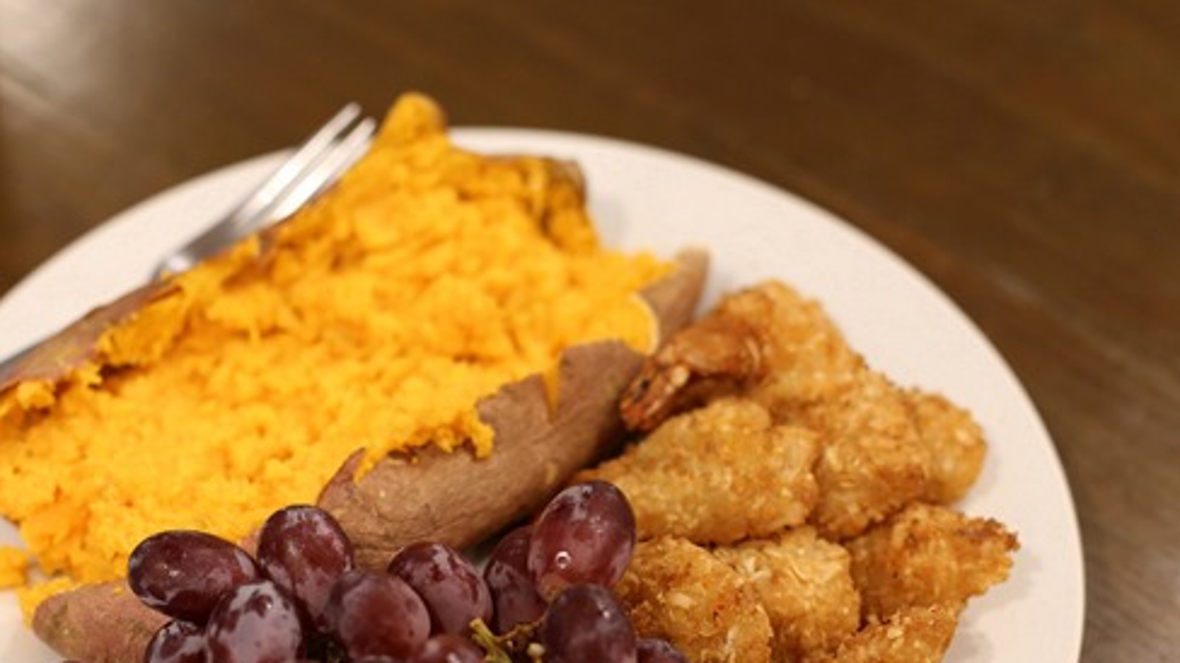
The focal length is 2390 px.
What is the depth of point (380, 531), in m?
0.491
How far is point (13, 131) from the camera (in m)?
0.664
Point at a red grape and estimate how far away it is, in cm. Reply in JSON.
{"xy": [187, 572], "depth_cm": 44.9}
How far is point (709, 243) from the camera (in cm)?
57.3
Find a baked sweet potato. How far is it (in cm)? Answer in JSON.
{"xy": [342, 366], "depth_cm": 52.4}
